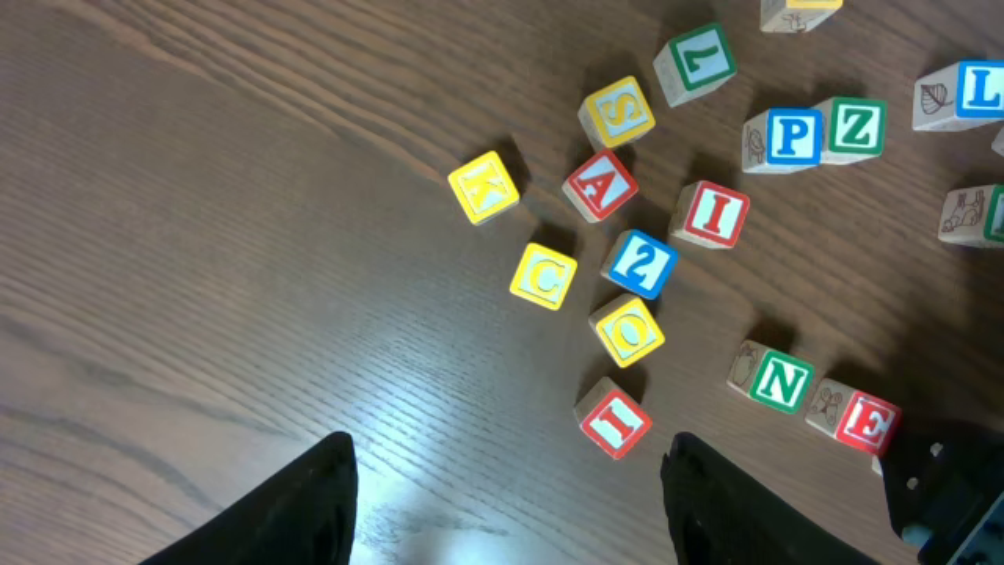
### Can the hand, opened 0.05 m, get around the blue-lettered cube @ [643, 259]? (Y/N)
Y

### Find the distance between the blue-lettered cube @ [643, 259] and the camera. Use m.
about 0.277 m

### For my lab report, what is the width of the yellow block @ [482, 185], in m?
about 0.030 m

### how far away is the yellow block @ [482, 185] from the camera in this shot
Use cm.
about 27.6 cm

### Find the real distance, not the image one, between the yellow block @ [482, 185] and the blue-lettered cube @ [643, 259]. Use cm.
about 9.6 cm

